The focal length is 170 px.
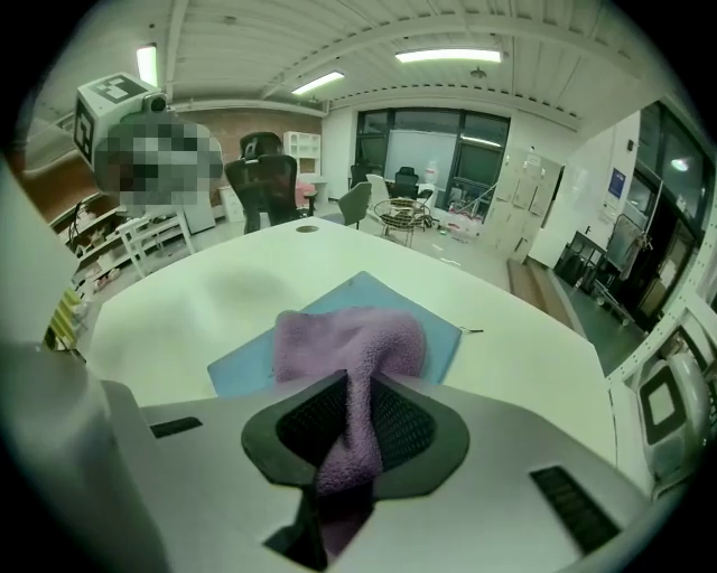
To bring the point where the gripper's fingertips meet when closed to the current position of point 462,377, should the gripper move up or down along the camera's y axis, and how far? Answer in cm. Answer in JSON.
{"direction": "down", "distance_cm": 2.9}

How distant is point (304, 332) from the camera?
0.445 feet

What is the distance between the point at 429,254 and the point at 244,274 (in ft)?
7.806

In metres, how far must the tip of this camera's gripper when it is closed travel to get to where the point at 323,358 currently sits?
0.025

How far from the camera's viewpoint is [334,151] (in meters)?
3.815

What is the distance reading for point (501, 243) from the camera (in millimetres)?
2417

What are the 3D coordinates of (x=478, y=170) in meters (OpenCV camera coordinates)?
(2.369, -2.336, 2.544)

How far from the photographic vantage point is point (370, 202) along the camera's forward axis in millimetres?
1704

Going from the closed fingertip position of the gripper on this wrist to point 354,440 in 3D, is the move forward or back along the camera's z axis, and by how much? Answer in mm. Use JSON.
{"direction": "back", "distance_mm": 28}

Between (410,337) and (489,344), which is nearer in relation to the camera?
(410,337)

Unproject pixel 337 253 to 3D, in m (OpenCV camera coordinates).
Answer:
(-0.040, -0.063, 0.304)

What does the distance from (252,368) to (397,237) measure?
2.478 metres

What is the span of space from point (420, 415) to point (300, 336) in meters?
0.106

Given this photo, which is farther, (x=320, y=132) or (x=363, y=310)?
(x=320, y=132)

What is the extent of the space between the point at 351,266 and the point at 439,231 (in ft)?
11.782

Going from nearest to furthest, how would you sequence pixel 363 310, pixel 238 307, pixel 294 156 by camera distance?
pixel 363 310, pixel 238 307, pixel 294 156

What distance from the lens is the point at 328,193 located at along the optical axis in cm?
453.8

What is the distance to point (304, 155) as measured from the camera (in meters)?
3.632

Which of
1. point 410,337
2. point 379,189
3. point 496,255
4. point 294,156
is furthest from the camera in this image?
point 294,156

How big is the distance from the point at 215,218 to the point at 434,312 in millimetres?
4486

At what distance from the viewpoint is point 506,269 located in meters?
2.202

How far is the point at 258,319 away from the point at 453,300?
0.818 ft

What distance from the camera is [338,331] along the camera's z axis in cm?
13.1

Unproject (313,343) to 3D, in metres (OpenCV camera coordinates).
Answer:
(-0.038, 0.045, 0.131)

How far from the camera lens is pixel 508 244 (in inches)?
91.92

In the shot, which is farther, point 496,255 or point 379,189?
point 496,255

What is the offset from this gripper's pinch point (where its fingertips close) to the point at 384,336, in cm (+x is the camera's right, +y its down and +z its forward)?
(2.4, -2.0, 0.5)
